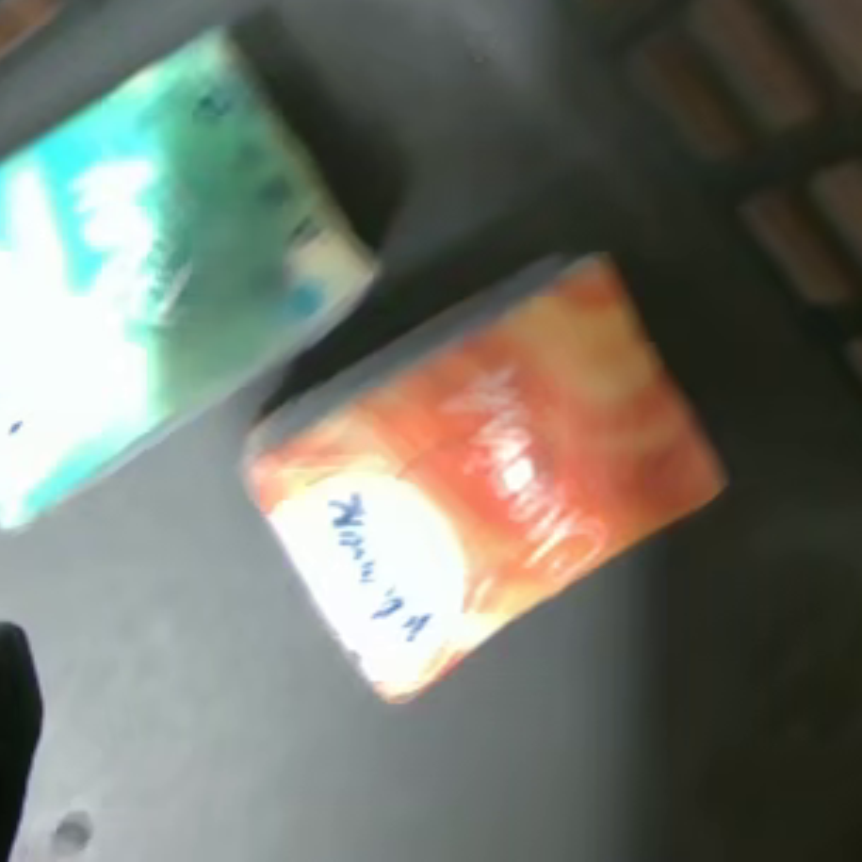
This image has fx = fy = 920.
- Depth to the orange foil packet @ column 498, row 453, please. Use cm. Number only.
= 15.8
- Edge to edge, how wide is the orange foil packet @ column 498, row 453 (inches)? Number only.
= 2.1
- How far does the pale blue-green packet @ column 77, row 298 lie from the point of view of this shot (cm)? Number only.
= 14.5
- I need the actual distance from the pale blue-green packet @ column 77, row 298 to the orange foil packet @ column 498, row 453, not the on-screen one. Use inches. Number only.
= 2.9
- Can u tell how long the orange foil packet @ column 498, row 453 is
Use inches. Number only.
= 2.9
